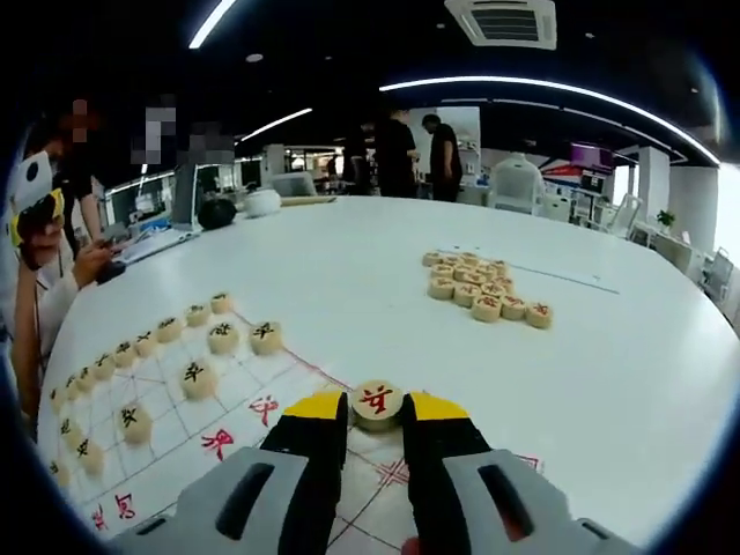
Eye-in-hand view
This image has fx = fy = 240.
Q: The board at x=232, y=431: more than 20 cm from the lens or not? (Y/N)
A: N
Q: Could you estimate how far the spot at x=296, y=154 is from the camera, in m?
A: About 4.67 m from the camera.
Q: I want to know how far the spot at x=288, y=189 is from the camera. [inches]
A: It's about 58 in away.
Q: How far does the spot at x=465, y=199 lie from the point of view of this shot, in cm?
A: Depth: 279 cm.
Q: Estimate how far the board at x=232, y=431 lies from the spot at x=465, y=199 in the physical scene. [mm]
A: Around 3145 mm, point to point.
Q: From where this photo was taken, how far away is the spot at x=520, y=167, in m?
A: I'd say 1.89 m.
